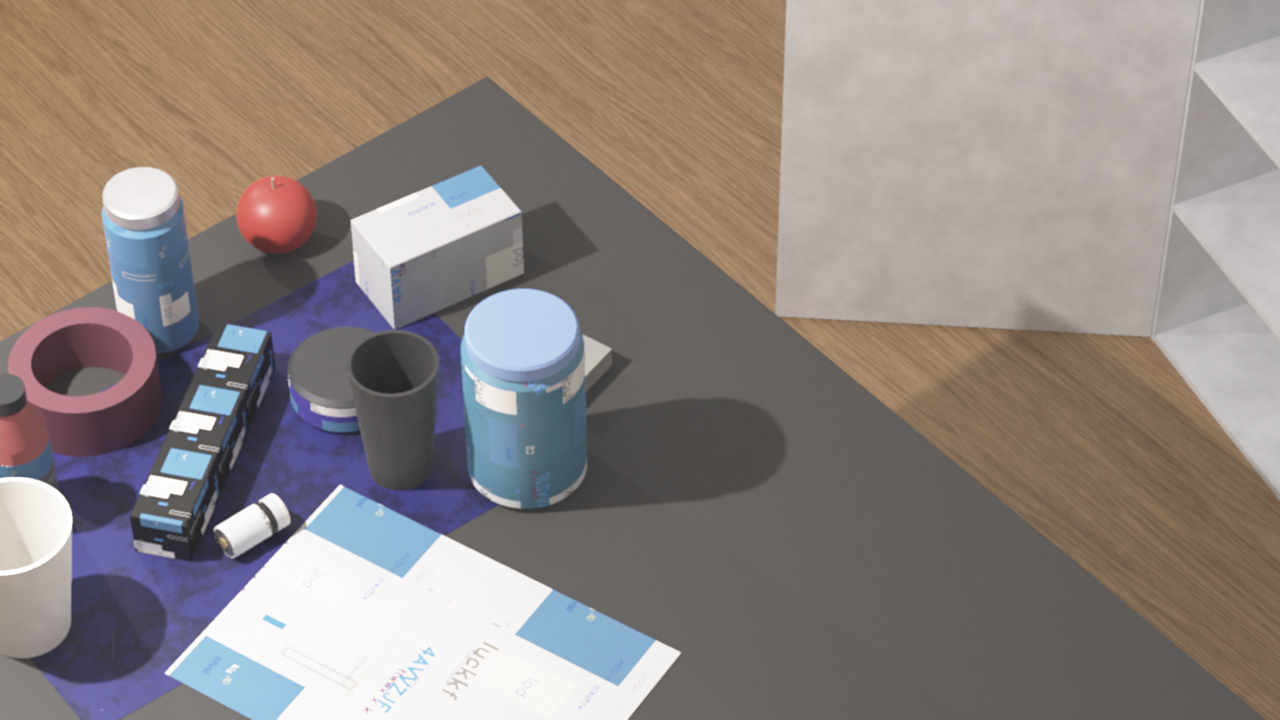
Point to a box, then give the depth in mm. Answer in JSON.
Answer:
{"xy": [438, 247], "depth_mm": 2651}

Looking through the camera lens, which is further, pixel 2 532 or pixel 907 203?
pixel 907 203

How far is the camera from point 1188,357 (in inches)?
145.66

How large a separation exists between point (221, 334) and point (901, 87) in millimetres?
1080

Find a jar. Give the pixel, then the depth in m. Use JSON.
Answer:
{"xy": [524, 398], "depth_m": 2.465}

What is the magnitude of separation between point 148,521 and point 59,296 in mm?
1322

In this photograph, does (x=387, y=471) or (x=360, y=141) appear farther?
(x=360, y=141)

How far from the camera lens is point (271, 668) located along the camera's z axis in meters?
2.46

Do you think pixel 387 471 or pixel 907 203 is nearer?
pixel 387 471

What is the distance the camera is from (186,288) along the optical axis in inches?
103.66

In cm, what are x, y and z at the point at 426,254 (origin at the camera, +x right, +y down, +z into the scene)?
(-16.2, -8.0, 264.9)

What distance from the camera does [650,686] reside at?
244.3 centimetres

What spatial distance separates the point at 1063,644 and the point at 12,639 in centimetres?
74.1

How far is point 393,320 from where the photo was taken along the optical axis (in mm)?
2678

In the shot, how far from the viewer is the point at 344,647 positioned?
2468 mm

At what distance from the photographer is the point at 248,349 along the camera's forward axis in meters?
2.62

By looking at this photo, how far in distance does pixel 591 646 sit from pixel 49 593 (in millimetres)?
381

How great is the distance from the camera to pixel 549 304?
2492 millimetres

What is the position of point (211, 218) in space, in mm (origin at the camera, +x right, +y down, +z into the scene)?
(-475, -157, 3864)
